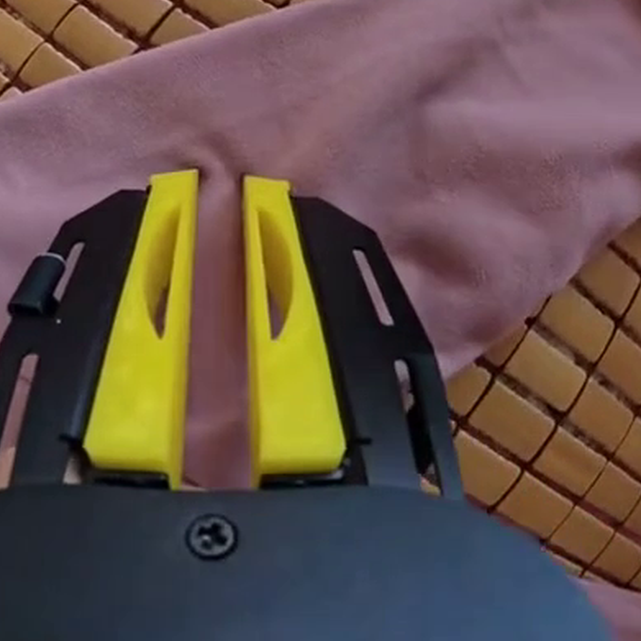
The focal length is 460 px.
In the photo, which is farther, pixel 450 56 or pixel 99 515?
pixel 450 56

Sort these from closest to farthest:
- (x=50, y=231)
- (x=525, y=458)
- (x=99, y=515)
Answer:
(x=99, y=515), (x=50, y=231), (x=525, y=458)

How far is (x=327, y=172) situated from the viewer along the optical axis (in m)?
0.166

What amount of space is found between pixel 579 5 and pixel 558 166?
88 mm

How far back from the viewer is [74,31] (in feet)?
0.485

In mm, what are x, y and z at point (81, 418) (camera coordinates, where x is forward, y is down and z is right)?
(67, 17, -36)

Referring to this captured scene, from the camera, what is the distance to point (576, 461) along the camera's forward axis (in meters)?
0.194

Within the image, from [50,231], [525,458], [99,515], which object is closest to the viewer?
[99,515]

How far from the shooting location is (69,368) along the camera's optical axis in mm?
71

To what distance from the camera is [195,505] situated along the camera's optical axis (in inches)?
2.26

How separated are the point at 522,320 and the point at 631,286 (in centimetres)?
6.3

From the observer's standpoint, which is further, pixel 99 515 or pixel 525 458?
pixel 525 458

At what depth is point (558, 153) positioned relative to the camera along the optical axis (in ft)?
0.549

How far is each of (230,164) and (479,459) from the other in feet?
0.504

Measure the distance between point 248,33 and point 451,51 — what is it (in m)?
0.083

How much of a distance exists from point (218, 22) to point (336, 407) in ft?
0.526

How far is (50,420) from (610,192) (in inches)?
8.34

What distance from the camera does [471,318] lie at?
175 mm

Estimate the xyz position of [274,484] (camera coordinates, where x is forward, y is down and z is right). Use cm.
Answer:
(7.1, 2.6, -0.6)

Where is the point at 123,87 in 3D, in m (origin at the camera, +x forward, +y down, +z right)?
(0.144, -0.084, -0.073)

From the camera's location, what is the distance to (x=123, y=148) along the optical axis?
15.1 centimetres

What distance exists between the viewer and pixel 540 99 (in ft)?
0.555
